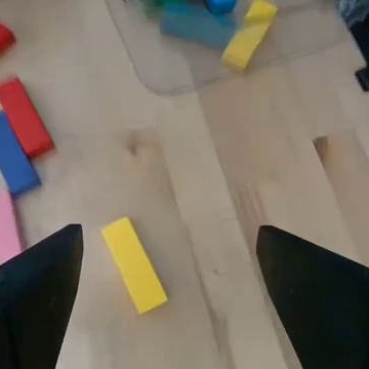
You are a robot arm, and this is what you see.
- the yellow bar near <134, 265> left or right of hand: left
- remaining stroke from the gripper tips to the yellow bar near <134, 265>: 12 cm
